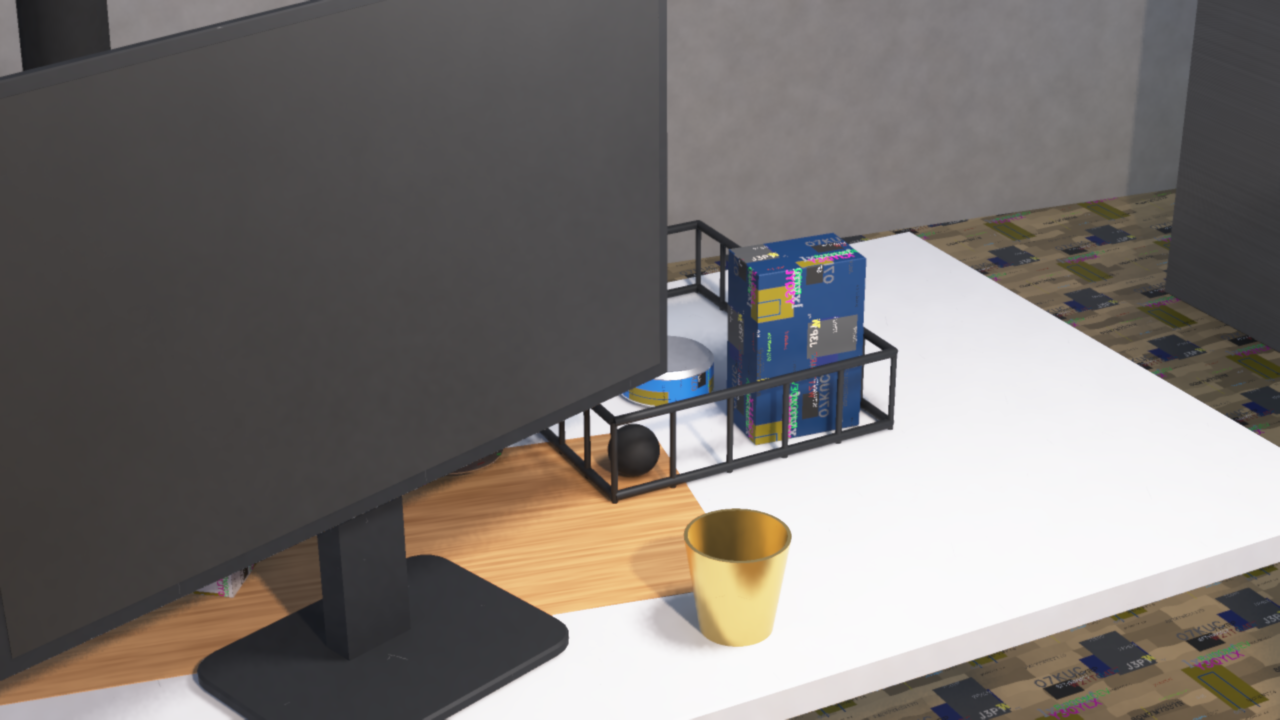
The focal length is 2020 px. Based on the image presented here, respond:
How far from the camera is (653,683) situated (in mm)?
1381

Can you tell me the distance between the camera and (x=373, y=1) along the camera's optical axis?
122.0 cm

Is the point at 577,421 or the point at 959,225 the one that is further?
the point at 959,225

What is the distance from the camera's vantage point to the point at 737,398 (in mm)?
1710

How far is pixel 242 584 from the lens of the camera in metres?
1.50

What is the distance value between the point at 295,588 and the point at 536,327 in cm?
27.7

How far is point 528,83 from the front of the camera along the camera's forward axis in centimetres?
133.5

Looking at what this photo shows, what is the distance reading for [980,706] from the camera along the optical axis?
9.238 feet

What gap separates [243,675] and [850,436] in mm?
569

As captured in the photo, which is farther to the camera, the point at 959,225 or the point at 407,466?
the point at 959,225

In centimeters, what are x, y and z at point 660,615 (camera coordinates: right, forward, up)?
(1.5, 145.8, -18.4)

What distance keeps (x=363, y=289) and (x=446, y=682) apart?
27.9 cm

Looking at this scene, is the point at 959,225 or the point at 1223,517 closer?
the point at 1223,517

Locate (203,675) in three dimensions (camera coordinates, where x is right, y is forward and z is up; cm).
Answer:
(-29.7, 137.4, -21.5)

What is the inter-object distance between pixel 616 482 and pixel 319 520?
339 mm

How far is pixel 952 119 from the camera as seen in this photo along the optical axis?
436.3 cm

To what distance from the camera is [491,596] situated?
1.46 meters
